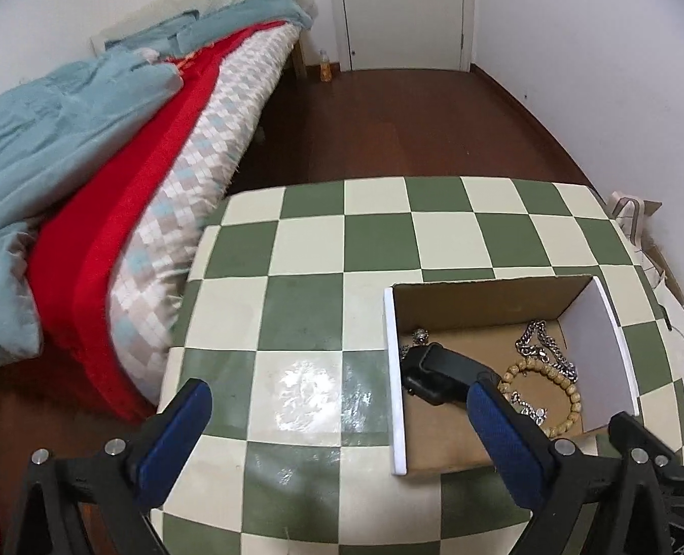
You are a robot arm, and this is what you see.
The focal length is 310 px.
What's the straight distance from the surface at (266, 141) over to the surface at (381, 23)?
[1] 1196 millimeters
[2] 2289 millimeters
1
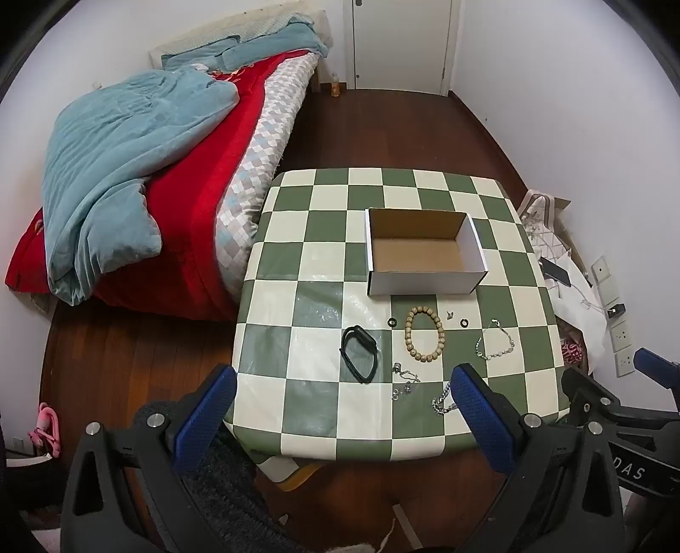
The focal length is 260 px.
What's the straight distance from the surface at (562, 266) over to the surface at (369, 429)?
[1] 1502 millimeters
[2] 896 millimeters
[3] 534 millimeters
2
